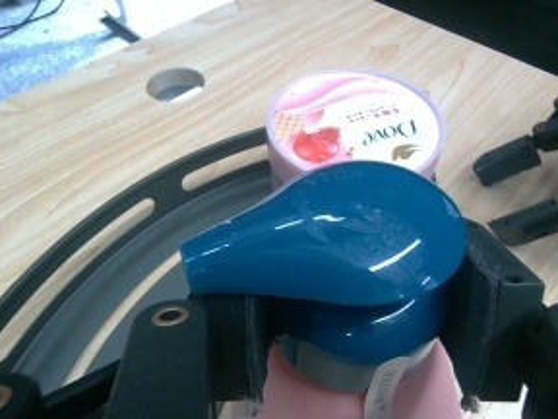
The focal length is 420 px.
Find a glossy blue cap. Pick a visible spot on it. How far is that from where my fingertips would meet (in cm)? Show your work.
Where the fingertips would meet: pixel (349, 261), depth: about 11.4 cm
Glossy blue cap: pixel (330, 249), depth: about 7.6 cm
Ahead = object depth - fingertip depth = 7.6 - 11.4 = -3.8 cm
Right of the fingertips: about -0.7 cm
Down from the fingertips: about -0.5 cm
Straight-line distance = sqrt(ahead^2 + right^2 + down^2) = sqrt((-3.8)^2 + (-0.7)^2 + (-0.5)^2) = 3.9 cm
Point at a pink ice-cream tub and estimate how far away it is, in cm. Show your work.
Pixel: (355, 121)
Edges: (266, 131), (442, 120)
Span in pixels = sqrt((442 - 266)^2 + (131 - 120)^2) = 176 px
True span: about 9.6 cm
Distance = focal length * true span / span in pixels = 420 * 9.6 / 176 = 22.9 cm
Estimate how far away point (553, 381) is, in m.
0.068
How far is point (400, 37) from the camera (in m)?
0.424
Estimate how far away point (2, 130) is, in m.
0.324
